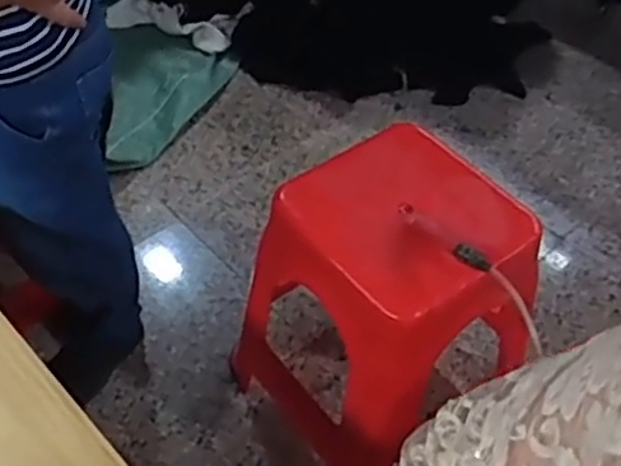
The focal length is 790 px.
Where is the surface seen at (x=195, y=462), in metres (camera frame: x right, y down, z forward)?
(-0.207, 0.407, 1.427)

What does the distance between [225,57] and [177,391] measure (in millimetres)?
1028

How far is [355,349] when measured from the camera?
119.2 centimetres

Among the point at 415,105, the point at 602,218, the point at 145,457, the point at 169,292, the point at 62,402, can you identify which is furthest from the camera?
the point at 415,105

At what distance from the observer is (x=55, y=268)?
1.19m

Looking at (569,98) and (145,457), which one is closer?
(145,457)

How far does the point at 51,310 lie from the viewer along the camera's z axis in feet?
5.00

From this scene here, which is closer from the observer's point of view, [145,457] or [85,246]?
[85,246]

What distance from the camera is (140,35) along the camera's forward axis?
2246mm

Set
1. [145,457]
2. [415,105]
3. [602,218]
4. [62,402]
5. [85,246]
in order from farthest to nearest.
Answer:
[415,105] > [602,218] > [145,457] > [85,246] > [62,402]

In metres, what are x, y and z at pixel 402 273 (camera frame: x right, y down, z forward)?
(0.128, 0.055, 1.133)

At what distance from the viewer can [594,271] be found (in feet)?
5.74

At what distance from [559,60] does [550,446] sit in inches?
81.79

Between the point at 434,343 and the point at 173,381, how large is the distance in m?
0.60

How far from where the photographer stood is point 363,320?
1.16 meters

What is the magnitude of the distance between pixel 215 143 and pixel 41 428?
4.307 feet

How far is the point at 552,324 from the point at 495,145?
0.52 metres

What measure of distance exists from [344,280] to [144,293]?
2.195 feet

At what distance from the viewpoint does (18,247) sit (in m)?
1.15

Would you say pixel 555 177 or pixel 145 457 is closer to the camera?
pixel 145 457

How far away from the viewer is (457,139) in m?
2.00

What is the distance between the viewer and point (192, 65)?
2123 mm

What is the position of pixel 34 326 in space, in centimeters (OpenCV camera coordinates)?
(-54.3, 18.5, 153.1)
